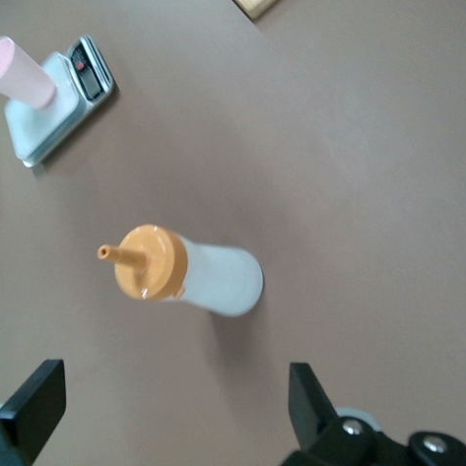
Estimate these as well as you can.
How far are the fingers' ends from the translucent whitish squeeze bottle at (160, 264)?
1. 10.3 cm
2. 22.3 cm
1
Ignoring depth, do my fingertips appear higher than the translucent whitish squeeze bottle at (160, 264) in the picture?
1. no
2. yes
1
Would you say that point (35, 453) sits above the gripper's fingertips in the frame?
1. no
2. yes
1
